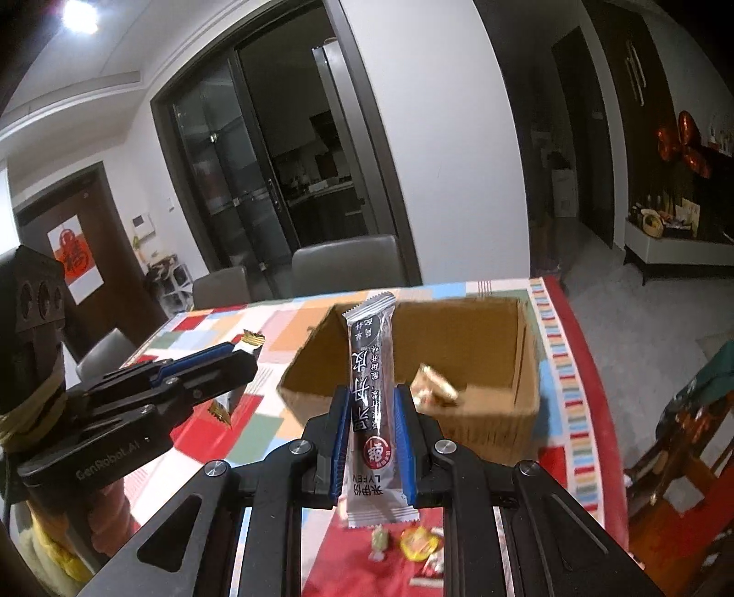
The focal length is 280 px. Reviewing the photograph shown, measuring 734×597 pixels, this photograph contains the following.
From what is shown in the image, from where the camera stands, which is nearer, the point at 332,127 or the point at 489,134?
the point at 489,134

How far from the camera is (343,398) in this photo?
0.11m

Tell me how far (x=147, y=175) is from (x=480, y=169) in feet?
7.87

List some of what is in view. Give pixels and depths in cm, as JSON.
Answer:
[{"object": "gold-wrapped snack", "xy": [434, 391], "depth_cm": 34.0}, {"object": "long dark snack bar", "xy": [370, 363], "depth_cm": 12.4}]

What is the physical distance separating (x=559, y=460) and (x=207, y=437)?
0.55 meters

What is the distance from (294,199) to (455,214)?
258.7 centimetres

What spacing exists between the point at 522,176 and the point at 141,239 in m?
2.75

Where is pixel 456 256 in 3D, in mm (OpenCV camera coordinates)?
(436, -309, 1383)

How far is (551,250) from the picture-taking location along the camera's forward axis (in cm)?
209.3

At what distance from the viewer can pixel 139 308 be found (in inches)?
71.10

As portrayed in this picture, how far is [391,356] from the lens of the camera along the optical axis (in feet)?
0.41

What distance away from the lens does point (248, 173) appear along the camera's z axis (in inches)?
59.17

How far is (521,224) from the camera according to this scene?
118.0 centimetres

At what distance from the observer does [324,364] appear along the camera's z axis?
33.8cm

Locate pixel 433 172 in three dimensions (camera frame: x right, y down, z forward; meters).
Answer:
(0.288, -0.665, 1.168)

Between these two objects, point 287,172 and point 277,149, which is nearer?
point 277,149

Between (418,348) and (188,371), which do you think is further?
(418,348)

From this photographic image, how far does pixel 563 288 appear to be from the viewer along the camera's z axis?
163.6cm
